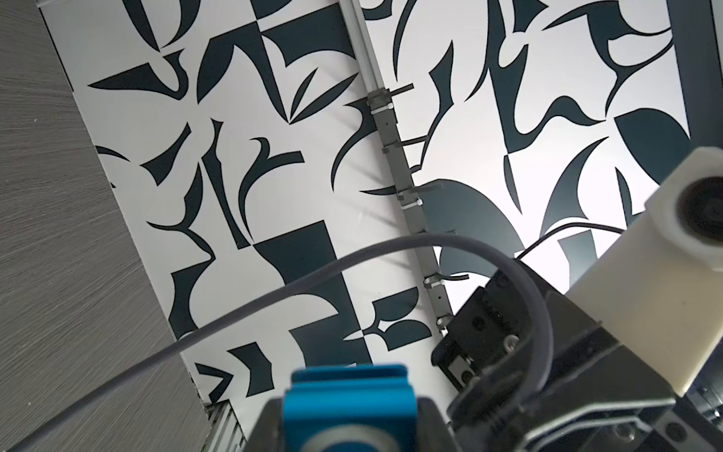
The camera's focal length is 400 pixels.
| which nearer the spot at pixel x=626, y=54 vs the spot at pixel x=659, y=384 | The spot at pixel x=659, y=384 |
| the spot at pixel x=488, y=104 depth (from camera) | 66.5 cm |
| the spot at pixel x=48, y=65 observed depth | 54.0 cm |
